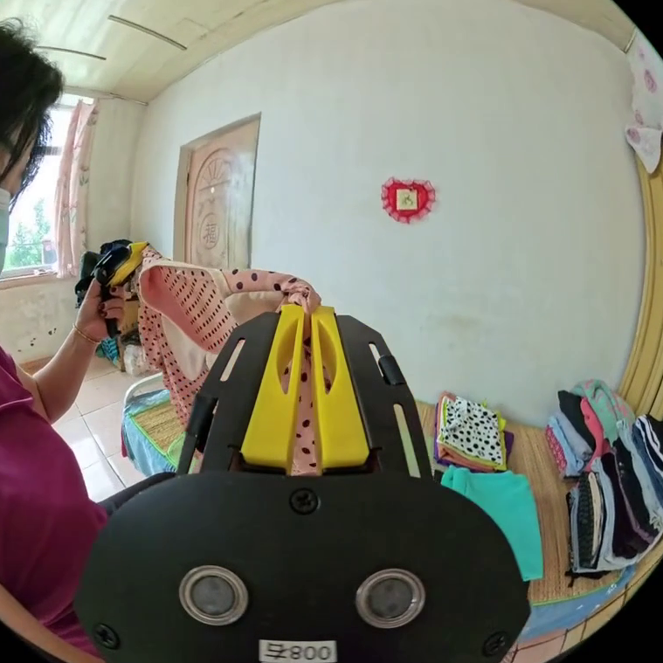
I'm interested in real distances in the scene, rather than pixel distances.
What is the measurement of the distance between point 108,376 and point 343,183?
3.041 meters

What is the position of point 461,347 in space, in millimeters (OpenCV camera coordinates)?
(672, 88, 1175)

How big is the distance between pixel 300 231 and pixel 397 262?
2.025ft

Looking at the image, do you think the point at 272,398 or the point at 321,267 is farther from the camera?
the point at 321,267

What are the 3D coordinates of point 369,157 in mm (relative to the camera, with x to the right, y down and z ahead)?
(228, -919, 1102)

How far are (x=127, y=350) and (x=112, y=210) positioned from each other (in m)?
1.818

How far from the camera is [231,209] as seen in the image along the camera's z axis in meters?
1.627

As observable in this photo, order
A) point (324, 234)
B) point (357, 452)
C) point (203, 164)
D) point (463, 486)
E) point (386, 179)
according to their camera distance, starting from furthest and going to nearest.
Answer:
point (203, 164) → point (324, 234) → point (386, 179) → point (463, 486) → point (357, 452)

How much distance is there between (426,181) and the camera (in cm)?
103.0

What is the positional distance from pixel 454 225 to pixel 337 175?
69.3 cm

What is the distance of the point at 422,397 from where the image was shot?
1.337m

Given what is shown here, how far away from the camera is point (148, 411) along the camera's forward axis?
0.942m

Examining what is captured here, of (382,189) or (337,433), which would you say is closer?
(337,433)

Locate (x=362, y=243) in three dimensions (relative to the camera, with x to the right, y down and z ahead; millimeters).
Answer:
(175, -471, 1260)

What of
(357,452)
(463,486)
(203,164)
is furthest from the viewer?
(203,164)

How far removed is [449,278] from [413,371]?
1.745ft

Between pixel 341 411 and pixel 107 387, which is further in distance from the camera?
pixel 107 387

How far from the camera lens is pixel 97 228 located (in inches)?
74.54

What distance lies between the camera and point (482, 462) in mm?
819

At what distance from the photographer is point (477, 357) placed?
1.150 meters

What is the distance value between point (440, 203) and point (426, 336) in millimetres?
677

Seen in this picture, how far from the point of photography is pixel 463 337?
116.0cm

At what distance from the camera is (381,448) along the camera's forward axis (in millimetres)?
65
